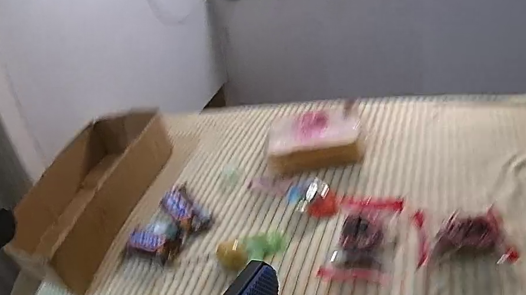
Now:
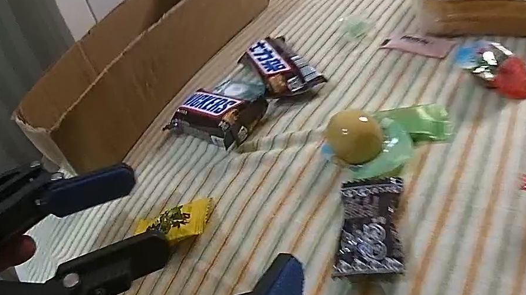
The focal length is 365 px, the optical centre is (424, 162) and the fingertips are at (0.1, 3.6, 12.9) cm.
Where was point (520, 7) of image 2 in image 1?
[330, 150]
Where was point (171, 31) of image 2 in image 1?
[112, 186]
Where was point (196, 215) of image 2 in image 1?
out of view
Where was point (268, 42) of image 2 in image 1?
[176, 194]
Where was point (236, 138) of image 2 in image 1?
[166, 261]
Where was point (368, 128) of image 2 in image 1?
[237, 253]
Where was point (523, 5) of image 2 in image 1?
[332, 149]
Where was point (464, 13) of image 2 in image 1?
[295, 160]
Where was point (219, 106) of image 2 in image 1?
[153, 244]
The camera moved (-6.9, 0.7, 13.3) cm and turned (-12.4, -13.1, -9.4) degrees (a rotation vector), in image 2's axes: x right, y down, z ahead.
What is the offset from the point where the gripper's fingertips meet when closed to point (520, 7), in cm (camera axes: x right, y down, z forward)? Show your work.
Match in image 1: (330, 150)
Lens distortion: too large to triangulate
Depth by eye ≈ 23.4 cm
Right of the camera ≈ 6.8 cm
Down from the camera ≈ -10.9 cm
From the fingertips = (right, down, depth) - fingertips = (6.8, -10.9, 23.4) - (0.1, 3.6, 12.9) = (6.7, -14.5, 10.5) cm
Is that point where the fingertips would close? no
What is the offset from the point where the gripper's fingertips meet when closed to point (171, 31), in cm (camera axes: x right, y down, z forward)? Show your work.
Match in image 1: (112, 186)
Lens distortion: too large to triangulate
Depth by eye ≈ 21.8 cm
Right of the camera ≈ -19.5 cm
Down from the camera ≈ -10.1 cm
From the fingertips = (right, down, depth) - fingertips = (-19.5, -10.1, 21.8) - (0.1, 3.6, 12.9) = (-19.6, -13.7, 8.9) cm
Is that point where the fingertips would close? no
